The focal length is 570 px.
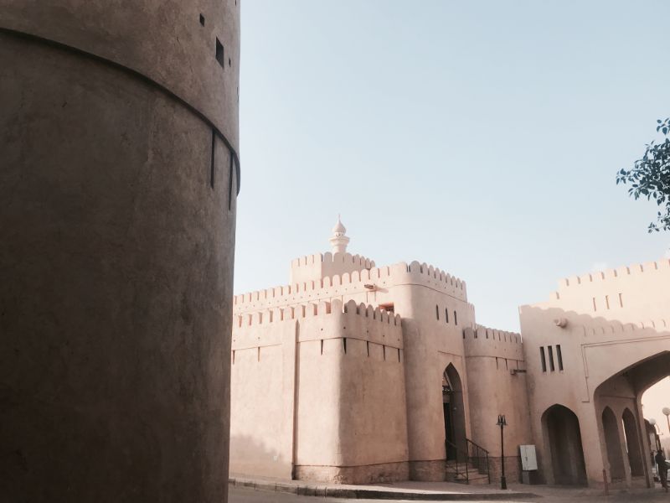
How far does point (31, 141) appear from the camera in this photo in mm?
5219

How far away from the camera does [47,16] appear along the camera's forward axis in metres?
5.61

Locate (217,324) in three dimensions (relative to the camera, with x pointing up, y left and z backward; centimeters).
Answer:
(-87, 142, -693)

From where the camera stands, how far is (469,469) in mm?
20562

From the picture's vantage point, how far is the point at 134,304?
5590 mm

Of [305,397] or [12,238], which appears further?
[305,397]

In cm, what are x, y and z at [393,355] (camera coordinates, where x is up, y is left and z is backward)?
(-356, -199, -1961)

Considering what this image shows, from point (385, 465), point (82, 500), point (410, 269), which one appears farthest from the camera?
point (410, 269)

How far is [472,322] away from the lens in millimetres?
24406

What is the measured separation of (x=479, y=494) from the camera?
52.6ft

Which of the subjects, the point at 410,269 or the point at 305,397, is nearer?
the point at 305,397

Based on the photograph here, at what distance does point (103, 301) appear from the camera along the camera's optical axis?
5.32 meters

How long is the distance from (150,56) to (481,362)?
19.4 m

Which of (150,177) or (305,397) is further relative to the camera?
(305,397)

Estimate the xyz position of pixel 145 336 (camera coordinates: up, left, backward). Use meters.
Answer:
(-0.83, 1.86, -5.63)

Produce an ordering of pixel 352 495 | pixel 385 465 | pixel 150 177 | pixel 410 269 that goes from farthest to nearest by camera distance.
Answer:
1. pixel 410 269
2. pixel 385 465
3. pixel 352 495
4. pixel 150 177

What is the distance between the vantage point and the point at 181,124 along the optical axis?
261 inches

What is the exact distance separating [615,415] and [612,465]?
2070mm

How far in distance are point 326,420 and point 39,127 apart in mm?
13314

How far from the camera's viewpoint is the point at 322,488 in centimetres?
1511

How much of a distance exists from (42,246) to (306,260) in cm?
2121

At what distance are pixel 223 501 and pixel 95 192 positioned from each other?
3.76 metres

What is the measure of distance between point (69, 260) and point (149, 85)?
7.34ft
